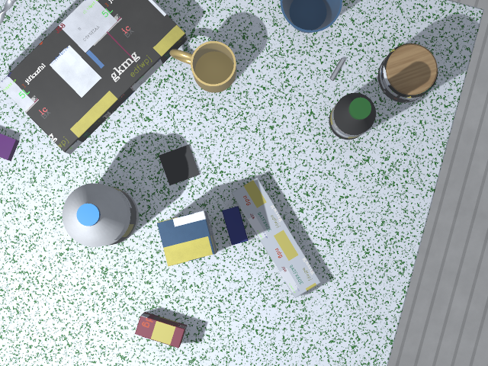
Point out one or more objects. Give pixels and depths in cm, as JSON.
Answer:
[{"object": "block", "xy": [235, 225], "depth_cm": 216.3}, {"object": "bottle", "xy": [100, 215], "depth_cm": 189.0}]

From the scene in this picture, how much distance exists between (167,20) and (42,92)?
0.215 m

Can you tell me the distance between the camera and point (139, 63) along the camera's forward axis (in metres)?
2.116

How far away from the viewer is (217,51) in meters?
2.191

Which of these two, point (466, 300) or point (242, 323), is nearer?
point (242, 323)

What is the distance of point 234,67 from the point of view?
6.860 ft

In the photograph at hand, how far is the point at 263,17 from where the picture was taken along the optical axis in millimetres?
2197

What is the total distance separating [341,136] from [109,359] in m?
0.493

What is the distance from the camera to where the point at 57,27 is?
2.118m

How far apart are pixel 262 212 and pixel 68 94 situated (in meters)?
0.340

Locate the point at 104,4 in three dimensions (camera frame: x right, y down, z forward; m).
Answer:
(-0.208, -0.265, 2.119)

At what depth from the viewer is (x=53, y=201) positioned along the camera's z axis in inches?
86.17

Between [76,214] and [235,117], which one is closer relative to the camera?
[76,214]

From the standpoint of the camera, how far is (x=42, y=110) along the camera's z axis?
2.114 meters

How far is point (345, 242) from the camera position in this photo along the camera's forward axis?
2.187 metres

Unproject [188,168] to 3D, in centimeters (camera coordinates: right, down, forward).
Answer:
(-8.5, -2.3, 218.5)

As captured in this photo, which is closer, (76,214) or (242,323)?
(76,214)

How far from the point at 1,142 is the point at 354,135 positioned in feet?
1.753
